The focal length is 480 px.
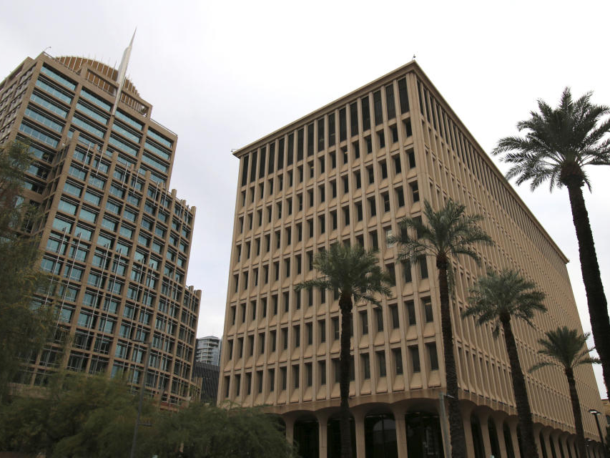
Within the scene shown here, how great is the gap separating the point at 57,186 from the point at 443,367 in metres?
63.0

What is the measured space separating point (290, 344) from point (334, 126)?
23931 mm

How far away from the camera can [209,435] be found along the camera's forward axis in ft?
82.9

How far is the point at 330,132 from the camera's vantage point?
53106mm

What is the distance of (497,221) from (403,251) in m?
28.4

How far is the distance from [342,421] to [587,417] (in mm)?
63659

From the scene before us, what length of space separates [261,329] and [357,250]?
67.5ft

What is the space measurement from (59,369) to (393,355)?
2543 centimetres

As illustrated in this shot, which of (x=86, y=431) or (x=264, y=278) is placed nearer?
(x=86, y=431)

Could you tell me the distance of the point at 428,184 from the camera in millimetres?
42396

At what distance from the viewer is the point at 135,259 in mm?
80383

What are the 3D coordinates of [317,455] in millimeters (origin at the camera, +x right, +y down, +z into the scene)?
(1078, 19750, 42050)

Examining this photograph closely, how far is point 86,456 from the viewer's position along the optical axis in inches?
1158

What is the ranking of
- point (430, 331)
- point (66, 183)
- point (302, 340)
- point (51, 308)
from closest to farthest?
point (51, 308) < point (430, 331) < point (302, 340) < point (66, 183)

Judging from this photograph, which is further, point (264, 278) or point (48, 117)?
point (48, 117)

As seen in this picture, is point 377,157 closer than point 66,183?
Yes

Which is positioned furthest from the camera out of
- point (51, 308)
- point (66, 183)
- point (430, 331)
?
point (66, 183)

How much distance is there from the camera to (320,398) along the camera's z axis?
41.2 m

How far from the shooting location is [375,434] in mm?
39603

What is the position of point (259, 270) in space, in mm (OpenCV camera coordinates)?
(-4892, 4488, 51870)

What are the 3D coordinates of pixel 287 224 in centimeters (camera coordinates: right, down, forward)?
(-191, -51, 5215)

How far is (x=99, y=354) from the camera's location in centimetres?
7017

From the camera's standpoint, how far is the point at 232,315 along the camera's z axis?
5250 cm
